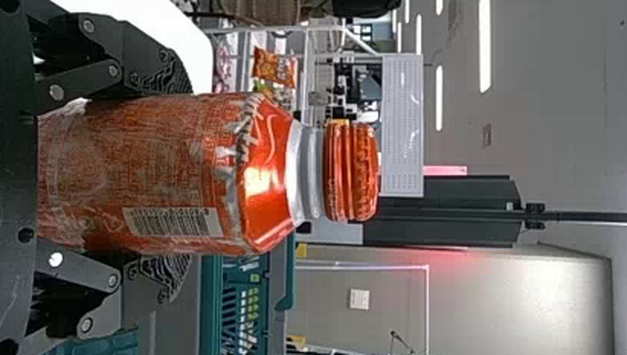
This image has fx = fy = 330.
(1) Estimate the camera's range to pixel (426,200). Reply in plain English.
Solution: Looking through the camera, pixel (426,200) is about 4.9 feet away.
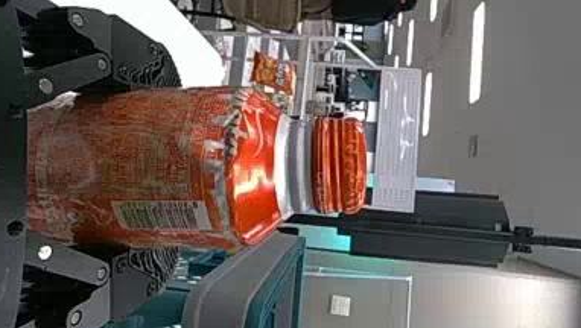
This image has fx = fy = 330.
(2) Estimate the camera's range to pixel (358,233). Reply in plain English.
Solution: Looking through the camera, pixel (358,233) is about 5.1 feet away.
